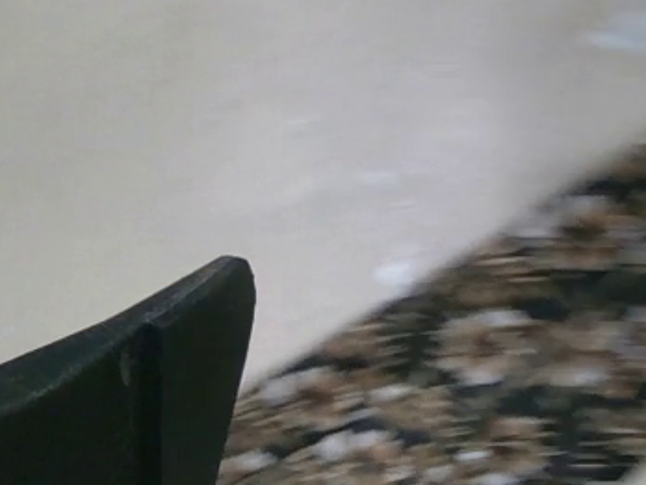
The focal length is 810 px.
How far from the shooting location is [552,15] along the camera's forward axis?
0.20 metres

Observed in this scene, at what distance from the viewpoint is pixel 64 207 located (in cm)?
29.4

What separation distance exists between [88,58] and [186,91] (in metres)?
0.04

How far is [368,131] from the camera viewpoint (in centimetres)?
23.0

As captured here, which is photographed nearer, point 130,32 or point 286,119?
point 286,119

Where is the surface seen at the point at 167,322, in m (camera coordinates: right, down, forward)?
(-0.020, 0.011, 0.118)

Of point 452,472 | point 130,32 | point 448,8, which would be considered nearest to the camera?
point 448,8

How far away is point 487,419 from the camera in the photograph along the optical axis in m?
0.23

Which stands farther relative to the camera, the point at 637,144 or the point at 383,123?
the point at 383,123

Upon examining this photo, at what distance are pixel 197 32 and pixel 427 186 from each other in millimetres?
87

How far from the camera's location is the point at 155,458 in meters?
0.11

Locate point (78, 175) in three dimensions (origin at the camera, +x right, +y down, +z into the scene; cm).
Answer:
(-7.9, -2.3, 28.8)

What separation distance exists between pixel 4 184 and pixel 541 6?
200 millimetres

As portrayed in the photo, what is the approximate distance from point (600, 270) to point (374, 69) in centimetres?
8.3

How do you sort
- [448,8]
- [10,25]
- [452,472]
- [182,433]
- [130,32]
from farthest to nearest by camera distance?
[10,25]
[130,32]
[452,472]
[448,8]
[182,433]

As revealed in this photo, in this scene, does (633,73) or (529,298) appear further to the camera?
(529,298)

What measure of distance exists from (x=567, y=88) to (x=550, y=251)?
0.04 m

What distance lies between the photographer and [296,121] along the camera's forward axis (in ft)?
0.79

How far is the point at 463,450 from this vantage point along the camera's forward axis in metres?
0.23

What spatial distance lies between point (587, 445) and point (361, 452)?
7.1 centimetres

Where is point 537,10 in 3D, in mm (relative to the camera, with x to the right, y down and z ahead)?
(55, -60, 198)

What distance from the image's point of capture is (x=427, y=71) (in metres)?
0.22

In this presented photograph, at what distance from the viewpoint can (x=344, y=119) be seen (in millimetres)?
233
